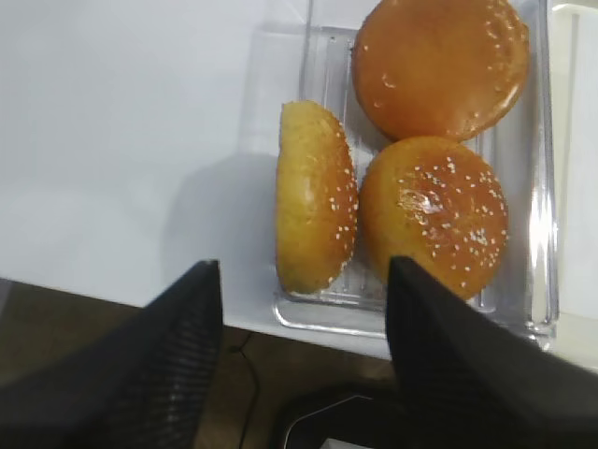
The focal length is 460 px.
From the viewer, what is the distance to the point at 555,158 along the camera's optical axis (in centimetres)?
29.1

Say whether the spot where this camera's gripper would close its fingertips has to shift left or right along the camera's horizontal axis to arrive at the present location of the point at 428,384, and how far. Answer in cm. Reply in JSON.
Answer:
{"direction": "right", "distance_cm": 2.4}

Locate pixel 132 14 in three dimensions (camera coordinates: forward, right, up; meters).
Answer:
(0.311, -0.113, 0.127)

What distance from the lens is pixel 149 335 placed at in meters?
0.080

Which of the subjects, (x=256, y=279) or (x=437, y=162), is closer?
(x=437, y=162)

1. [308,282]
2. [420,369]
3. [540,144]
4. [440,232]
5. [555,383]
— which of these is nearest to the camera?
[555,383]

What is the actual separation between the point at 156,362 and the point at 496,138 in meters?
0.270

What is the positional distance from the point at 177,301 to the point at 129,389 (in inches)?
1.27

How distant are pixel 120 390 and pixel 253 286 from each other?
8.23 inches

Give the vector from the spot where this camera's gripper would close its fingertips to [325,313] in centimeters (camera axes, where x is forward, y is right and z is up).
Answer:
(14.4, 1.4, -3.6)

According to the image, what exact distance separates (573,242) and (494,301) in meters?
0.064

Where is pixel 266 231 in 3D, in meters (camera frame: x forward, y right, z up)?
(0.276, -0.020, -0.017)

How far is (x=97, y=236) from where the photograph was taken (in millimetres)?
274

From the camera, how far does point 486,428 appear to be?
6.4 centimetres

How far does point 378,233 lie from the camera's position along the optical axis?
0.229m

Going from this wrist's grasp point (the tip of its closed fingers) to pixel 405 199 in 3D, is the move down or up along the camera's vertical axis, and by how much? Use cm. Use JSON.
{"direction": "up", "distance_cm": 3.0}

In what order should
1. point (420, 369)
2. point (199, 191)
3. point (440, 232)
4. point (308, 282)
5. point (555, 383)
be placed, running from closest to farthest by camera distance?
point (555, 383), point (420, 369), point (308, 282), point (440, 232), point (199, 191)

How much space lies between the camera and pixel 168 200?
0.280 metres

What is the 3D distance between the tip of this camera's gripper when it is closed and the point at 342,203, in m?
0.083

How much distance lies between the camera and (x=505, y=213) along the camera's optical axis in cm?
24.9

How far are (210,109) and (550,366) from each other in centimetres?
25.9

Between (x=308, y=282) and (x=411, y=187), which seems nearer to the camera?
(x=308, y=282)

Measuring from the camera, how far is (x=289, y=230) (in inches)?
7.24

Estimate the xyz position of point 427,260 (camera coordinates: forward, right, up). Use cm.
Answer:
(22.3, 6.2, -2.8)

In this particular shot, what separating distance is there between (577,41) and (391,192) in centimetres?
19.4

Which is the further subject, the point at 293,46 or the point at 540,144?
the point at 293,46

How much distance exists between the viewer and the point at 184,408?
90 mm
